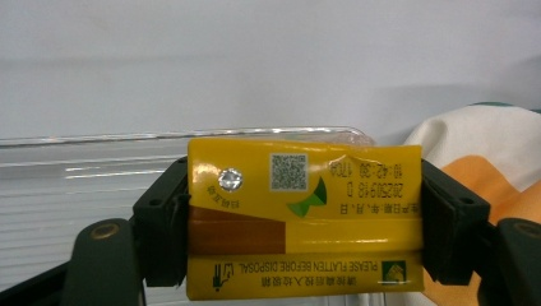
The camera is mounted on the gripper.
The yellow drink carton at pixel 305,219 is how far from the camera? I'd say 2.9 inches.
What's the camera's distance to the spot at pixel 262,50? Depth: 7.4 inches.
Please give distance of the yellow drink carton at pixel 305,219 from the spot at pixel 54,111. Close to 7.0 inches.
closer one? the spot at pixel 54,111 / the spot at pixel 396,107 Going with the spot at pixel 54,111.
Find the depth of the spot at pixel 146,89. That's 6.9 inches.
How much is the distance from the spot at pixel 146,89 to the spot at pixel 262,50? About 3.2 inches, straight-line.
Compute the depth of the spot at pixel 315,21 in camera coordinates. 7.6 inches, roughly.
the depth at the spot at pixel 42,137? The spot at pixel 42,137 sits about 6.6 inches away.
